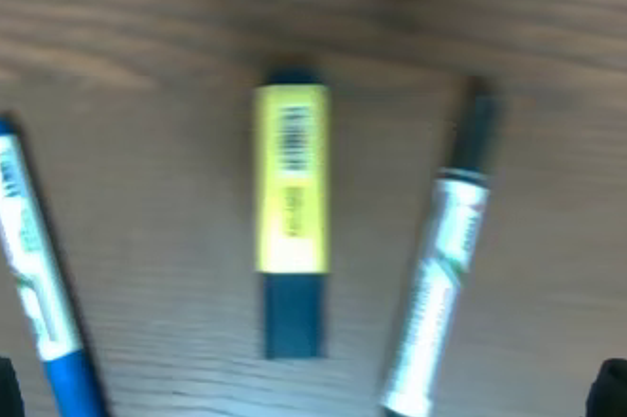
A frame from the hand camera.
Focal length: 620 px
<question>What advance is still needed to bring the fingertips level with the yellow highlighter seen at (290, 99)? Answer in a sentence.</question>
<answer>The axial distance from the jaws to the yellow highlighter is 165 millimeters.</answer>
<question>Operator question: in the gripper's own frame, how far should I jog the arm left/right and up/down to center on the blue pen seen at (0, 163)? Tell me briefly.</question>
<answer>You'd move 121 millimeters left and 34 millimeters down.</answer>
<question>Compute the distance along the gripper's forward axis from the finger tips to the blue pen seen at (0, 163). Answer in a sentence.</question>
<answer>Ignoring sideways offset, the blue pen is ahead of the fingertips along the gripper's pointing direction by 156 millimeters.</answer>
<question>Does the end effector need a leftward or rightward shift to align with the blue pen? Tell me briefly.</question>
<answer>The blue pen lies to the gripper's left.</answer>
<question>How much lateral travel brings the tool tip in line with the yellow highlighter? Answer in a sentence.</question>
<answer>The sideways correction needed to align the end effector with the yellow highlighter is 3 millimeters left.</answer>
